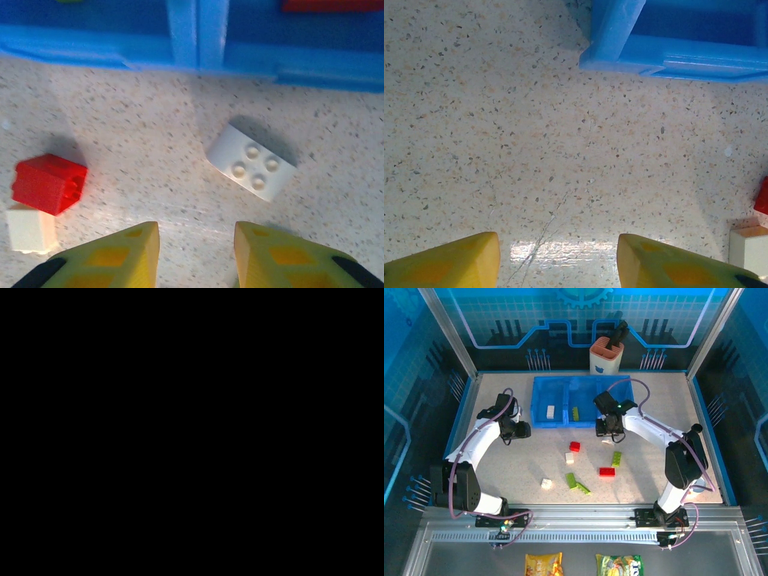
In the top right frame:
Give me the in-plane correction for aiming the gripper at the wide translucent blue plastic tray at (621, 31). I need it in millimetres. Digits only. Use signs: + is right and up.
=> [28, 68]
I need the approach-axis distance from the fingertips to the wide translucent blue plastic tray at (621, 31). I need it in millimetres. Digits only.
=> 63
